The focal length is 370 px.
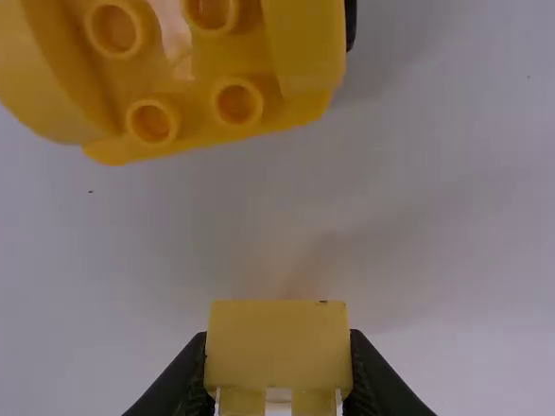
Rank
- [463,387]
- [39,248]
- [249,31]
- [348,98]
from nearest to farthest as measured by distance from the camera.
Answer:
[249,31] < [348,98] < [39,248] < [463,387]

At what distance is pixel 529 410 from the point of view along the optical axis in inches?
6.31

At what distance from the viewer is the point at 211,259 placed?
0.367ft

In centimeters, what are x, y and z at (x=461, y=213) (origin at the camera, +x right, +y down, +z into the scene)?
(5.3, 0.2, 10.5)

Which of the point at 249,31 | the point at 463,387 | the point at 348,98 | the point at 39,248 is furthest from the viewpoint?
the point at 463,387

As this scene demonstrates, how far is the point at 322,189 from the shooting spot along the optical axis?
3.95 inches

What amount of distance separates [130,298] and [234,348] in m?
0.052

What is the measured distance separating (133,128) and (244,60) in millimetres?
23

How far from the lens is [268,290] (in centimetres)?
11.9

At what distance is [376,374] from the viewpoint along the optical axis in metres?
0.068

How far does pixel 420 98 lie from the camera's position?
0.088 m

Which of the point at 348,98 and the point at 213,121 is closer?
the point at 213,121

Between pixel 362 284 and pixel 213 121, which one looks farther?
pixel 362 284

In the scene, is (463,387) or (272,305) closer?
(272,305)

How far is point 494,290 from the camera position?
0.122 m

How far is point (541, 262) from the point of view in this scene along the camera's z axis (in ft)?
0.380

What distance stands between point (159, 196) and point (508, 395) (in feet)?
0.534

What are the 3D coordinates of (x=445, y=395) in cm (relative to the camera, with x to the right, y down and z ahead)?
(7.1, 7.9, 15.3)

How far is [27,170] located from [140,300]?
0.167 ft

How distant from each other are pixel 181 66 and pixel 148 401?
0.056m

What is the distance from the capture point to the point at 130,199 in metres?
0.101

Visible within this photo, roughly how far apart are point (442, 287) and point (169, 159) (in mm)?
94

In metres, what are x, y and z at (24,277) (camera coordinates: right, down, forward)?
(-0.079, 0.022, 0.114)
